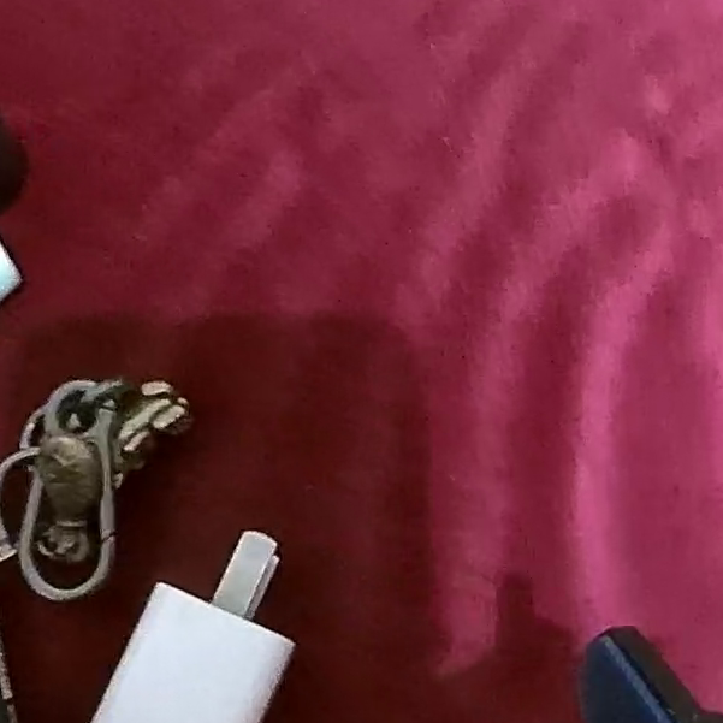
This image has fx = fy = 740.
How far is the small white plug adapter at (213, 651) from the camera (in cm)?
12.4
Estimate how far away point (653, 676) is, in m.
0.09
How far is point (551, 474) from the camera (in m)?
0.16
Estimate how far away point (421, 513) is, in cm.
15.5
